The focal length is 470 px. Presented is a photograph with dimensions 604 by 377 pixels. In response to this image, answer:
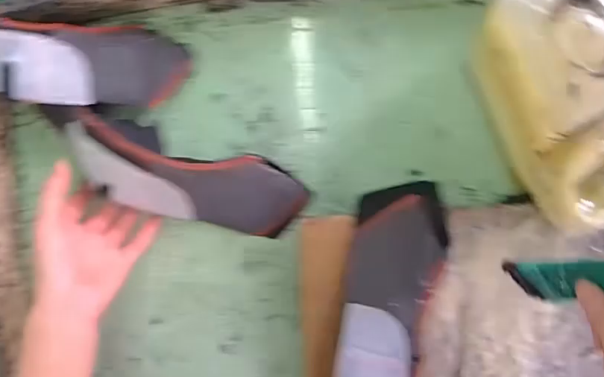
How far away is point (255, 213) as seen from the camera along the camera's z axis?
1.331 feet

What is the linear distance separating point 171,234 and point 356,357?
0.205 meters

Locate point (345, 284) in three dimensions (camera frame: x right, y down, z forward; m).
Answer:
(0.037, 0.082, 0.389)

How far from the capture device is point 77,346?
0.292 metres

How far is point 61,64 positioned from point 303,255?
0.890ft

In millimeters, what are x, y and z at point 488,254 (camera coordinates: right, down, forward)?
(164, 61, 384)

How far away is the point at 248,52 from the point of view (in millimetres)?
423

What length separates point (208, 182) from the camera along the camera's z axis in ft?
1.247

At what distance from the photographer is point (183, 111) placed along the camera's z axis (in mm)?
419

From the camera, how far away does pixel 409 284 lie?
37.5 cm

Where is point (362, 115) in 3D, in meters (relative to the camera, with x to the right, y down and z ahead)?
(0.057, -0.067, 0.424)

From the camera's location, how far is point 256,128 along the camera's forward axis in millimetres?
426

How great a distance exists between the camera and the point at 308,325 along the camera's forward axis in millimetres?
405

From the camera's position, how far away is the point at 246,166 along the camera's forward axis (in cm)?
37.8

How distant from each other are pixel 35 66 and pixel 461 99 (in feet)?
1.295
